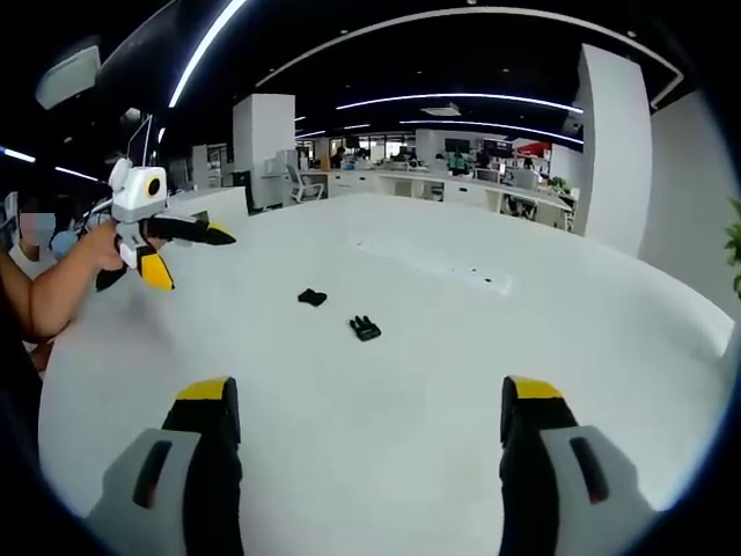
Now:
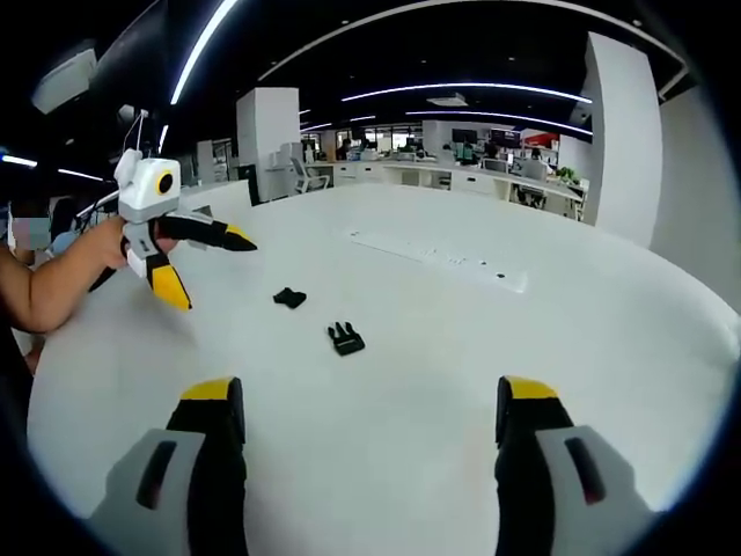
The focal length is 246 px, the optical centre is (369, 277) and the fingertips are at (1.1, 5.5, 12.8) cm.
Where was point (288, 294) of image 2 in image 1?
[311, 294]
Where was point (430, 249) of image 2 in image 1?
[428, 258]
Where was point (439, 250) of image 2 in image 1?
[437, 259]
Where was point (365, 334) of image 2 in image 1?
[379, 325]
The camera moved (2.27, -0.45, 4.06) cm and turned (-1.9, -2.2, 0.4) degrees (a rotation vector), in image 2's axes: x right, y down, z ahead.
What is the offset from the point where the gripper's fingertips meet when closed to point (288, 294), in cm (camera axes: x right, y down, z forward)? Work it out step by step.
Same point in image 1: (311, 294)
Lens distortion: small
With the camera's turn undone = (311, 294) rotated by (1.9, 2.2, -0.4) degrees = (321, 286)
Shift in x = 321 - 288 = 33 px
Pixels from centre = 321 - 369 = -48 px
Depth = (focal length × move right - pixels from centre × move ahead) / shift = (246 × 2.27 - (-48) × 4.06) / 33 = (558.42 - (-194.88)) / 33 = 753.3 / 33 = 22.8 cm
Right of the camera ≈ -7.8 cm
Down from the camera ≈ 1.7 cm
From the fingertips = (right, down, depth) - fingertips = (-7.8, 1.7, 22.8) - (1.1, 5.5, 12.8) = (-8.9, -3.8, 10.0) cm
Between the fingers? no
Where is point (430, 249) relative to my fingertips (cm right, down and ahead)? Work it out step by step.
Same point in image 1: (428, 258)
Lens distortion: small
With the camera's turn undone = (428, 258) rotated by (1.9, 2.2, -0.4) degrees = (438, 249)
Shift in x = 438 - 430 = 8 px, too small to triangulate
Depth by eye ≈ 32.7 cm
Right of the camera = (x - centre x) × depth / focal length = (430 - 369) × 32.7 / 246 = 8.1 cm
Down from the camera = (y - centre y) × depth / focal length = (249 - 277) × 32.7 / 246 = -3.7 cm
From the fingertips = (right, down, depth) - fingertips = (8.1, -3.7, 32.7) - (1.1, 5.5, 12.8) = (7.0, -9.2, 19.9) cm
Between the fingers? no
